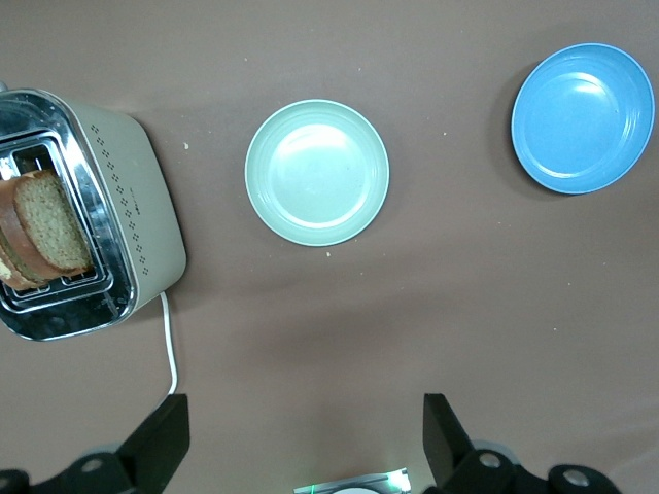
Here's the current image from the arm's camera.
### If the slice moves to the left, does it get farther from the gripper?
yes

### Say right or left: where is the toaster relative to the gripper jaws in the photo?
left

### Which vertical direction in the image should the gripper move in to line up with the slice?
up

### In this image, which way should the gripper move vertically to get closer to the toaster? Answer up or down.
up

